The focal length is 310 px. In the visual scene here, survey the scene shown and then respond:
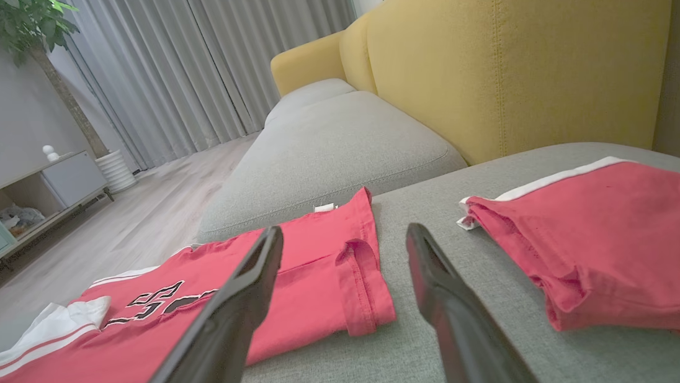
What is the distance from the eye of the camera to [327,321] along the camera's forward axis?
195mm

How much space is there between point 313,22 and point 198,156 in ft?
6.101

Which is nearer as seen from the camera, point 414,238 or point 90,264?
point 414,238

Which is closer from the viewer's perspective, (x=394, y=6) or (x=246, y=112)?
(x=394, y=6)

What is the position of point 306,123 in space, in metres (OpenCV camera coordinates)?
(-0.108, -0.216, 0.993)

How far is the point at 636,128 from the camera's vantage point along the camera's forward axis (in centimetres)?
49.9

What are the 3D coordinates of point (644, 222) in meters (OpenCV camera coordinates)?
(0.189, 0.019, 0.181)

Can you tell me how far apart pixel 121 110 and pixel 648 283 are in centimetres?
425.8

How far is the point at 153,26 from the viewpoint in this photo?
314.5 cm

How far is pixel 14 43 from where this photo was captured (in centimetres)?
233.0

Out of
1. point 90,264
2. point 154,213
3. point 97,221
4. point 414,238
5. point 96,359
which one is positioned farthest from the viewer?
point 97,221

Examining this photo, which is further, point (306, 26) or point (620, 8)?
point (306, 26)

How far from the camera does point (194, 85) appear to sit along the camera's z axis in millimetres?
3379

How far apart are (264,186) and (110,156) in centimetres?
299.0

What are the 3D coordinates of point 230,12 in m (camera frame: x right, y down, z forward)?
(-1.103, -1.807, 3.158)

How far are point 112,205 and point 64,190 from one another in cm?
35.8

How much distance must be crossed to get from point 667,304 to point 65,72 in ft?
14.145

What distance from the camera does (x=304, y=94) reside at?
6.702 feet

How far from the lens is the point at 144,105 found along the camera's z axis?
340.7cm

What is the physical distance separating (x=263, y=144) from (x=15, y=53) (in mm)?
3083

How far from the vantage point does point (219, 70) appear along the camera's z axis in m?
3.347

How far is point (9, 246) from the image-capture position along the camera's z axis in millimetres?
1706

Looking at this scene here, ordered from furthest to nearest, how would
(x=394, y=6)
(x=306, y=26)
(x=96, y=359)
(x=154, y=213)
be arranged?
(x=306, y=26), (x=154, y=213), (x=394, y=6), (x=96, y=359)
